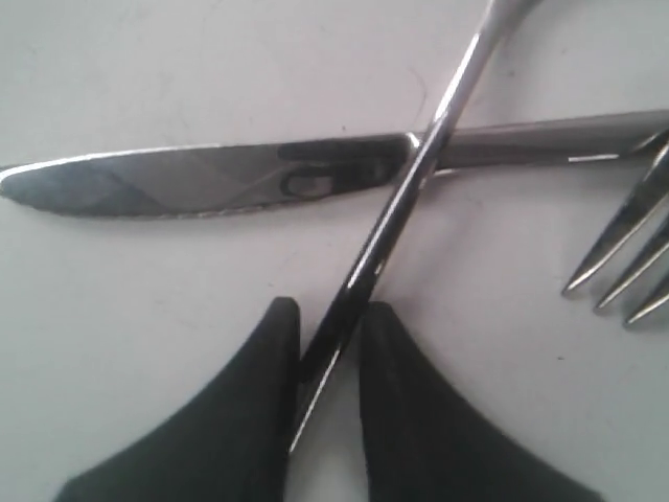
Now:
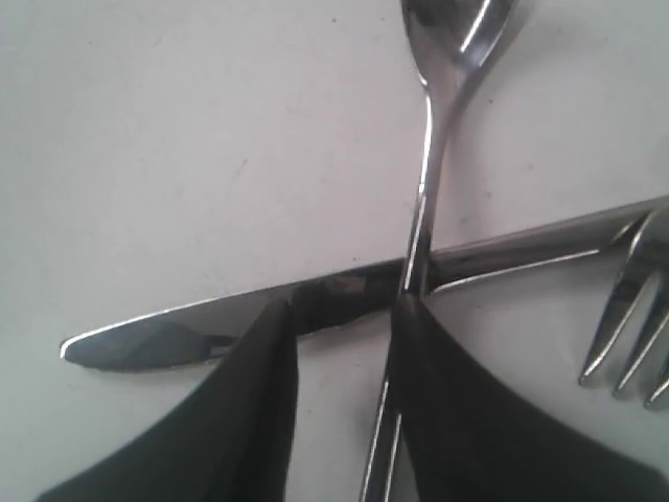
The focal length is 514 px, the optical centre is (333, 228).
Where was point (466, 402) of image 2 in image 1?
on the gripper
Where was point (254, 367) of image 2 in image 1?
on the gripper
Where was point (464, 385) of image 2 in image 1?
on the gripper
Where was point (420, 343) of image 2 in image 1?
on the gripper
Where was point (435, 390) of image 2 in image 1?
on the gripper
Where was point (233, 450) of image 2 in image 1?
on the gripper
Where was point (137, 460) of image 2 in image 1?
on the gripper
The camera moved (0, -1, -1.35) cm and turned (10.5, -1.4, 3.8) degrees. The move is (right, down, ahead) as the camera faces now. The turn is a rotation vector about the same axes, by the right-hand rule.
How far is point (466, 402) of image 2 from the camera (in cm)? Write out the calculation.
Match in image 1: it moves with the camera, so can't triangulate
Depth ≈ 8.2 cm
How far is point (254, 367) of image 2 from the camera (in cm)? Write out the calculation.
Match in image 1: it moves with the camera, so can't triangulate
Depth ≈ 9.5 cm
